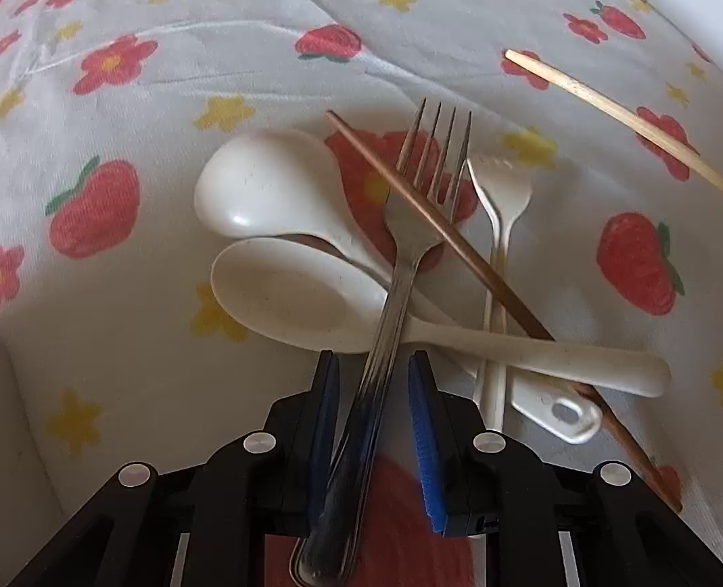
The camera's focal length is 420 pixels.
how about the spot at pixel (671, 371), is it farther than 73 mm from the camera yes
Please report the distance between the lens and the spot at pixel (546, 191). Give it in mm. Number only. 164
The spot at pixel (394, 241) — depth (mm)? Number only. 147
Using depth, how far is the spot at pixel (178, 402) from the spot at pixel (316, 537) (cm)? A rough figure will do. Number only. 6
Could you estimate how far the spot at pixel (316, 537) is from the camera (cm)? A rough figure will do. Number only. 11
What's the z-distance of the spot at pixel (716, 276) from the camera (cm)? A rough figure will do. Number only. 15
